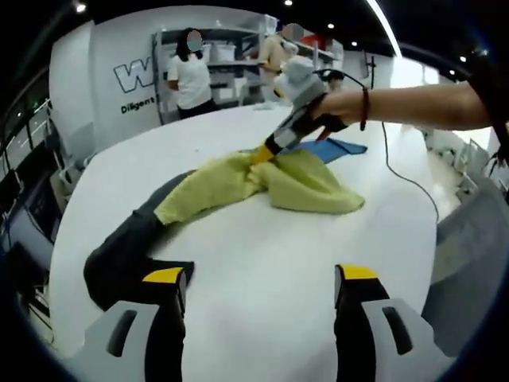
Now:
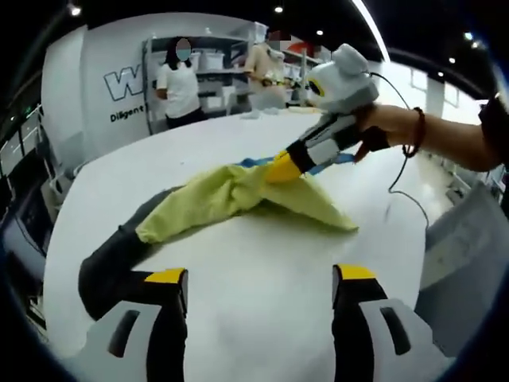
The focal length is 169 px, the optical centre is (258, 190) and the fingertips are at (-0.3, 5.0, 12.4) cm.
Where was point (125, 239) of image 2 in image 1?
[140, 222]
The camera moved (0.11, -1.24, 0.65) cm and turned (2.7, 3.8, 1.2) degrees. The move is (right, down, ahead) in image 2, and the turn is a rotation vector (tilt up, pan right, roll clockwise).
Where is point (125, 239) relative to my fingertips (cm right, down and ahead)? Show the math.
Same point in image 1: (140, 222)
Lens distortion: too large to triangulate
Depth by eye ≈ 19.9 cm
Right of the camera ≈ -21.2 cm
Down from the camera ≈ 7.8 cm
From the fingertips = (right, down, depth) − fingertips = (-21.2, 7.8, 19.9) − (-0.3, 5.0, 12.4) = (-20.9, 2.8, 7.5) cm
Would the fingertips close on that exact spot? no
